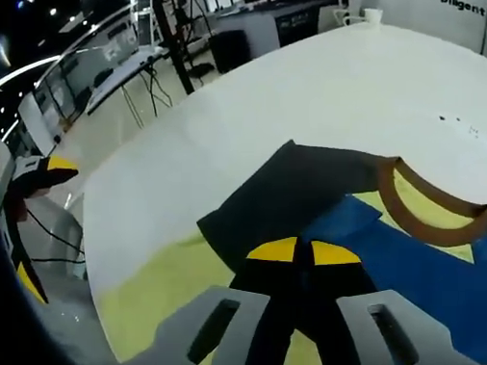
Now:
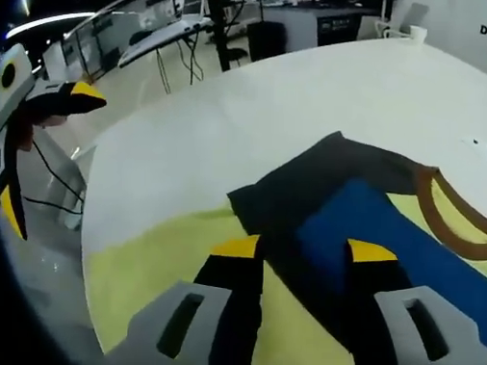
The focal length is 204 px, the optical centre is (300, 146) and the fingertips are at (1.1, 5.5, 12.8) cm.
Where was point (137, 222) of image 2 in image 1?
[133, 259]
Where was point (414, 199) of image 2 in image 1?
[376, 195]
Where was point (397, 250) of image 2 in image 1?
[361, 251]
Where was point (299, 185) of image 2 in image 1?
[259, 201]
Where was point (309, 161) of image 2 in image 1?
[266, 177]
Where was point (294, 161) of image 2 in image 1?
[252, 179]
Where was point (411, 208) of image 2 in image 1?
[374, 205]
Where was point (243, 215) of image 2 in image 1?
[212, 239]
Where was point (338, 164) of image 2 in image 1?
[295, 173]
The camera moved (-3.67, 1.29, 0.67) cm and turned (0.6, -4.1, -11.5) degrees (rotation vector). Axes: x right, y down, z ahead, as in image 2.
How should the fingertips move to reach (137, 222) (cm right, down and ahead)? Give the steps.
Same point in image 1: (133, 259)
Lens distortion: too large to triangulate
Estimated depth ≈ 16.5 cm
Right of the camera ≈ -18.7 cm
Down from the camera ≈ 8.7 cm
Offset = (right, down, depth) - fingertips = (-18.7, 8.7, 16.5) - (1.1, 5.5, 12.8) = (-19.8, 3.2, 3.7) cm
Between the fingers? no
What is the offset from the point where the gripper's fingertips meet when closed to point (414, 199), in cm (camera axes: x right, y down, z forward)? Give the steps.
Same point in image 1: (376, 195)
Lens distortion: too large to triangulate
Estimated depth ≈ 17.8 cm
Right of the camera ≈ 11.5 cm
Down from the camera ≈ 5.3 cm
Offset = (right, down, depth) - fingertips = (11.5, 5.3, 17.8) - (1.1, 5.5, 12.8) = (10.4, -0.2, 5.0) cm
Between the fingers? no
